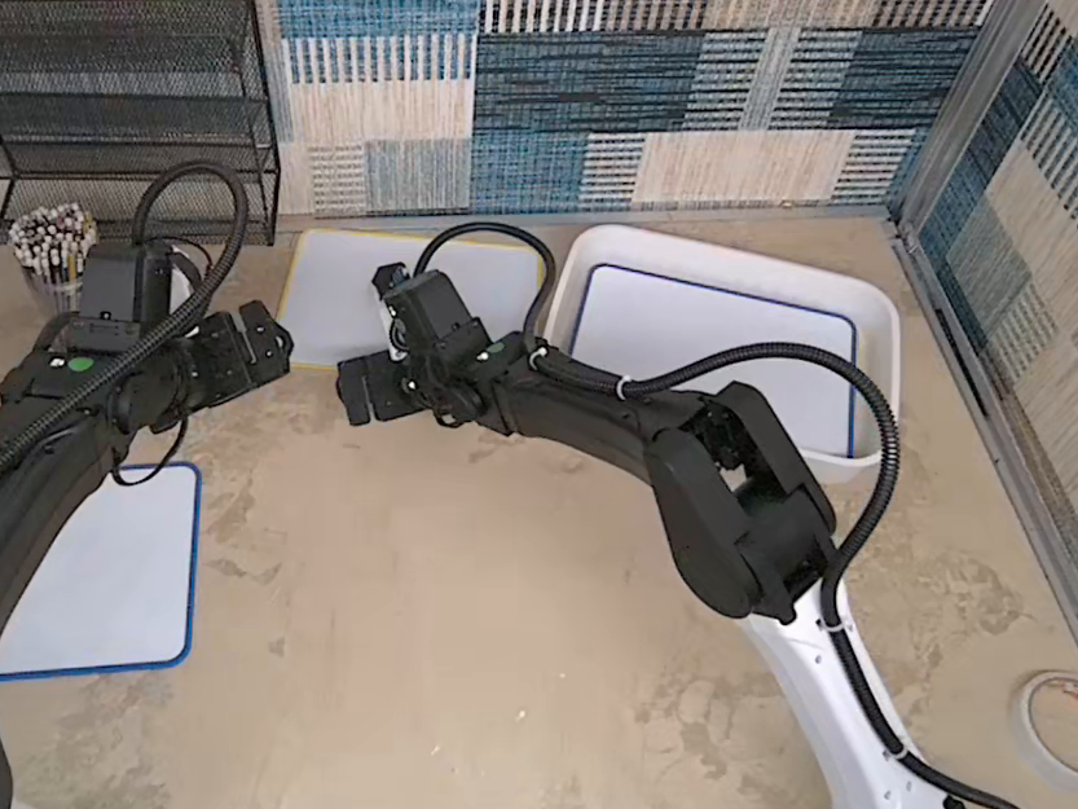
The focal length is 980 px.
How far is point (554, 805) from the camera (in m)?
0.810
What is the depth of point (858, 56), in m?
1.105
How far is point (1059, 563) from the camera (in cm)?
99.0
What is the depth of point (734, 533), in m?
0.615
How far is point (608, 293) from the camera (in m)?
1.135
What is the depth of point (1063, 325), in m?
0.995
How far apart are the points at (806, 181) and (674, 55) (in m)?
0.281
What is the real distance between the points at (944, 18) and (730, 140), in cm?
25.4
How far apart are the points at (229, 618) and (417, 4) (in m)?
0.652
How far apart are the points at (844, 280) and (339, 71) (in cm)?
60.3
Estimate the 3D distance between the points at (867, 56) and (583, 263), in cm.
39.3
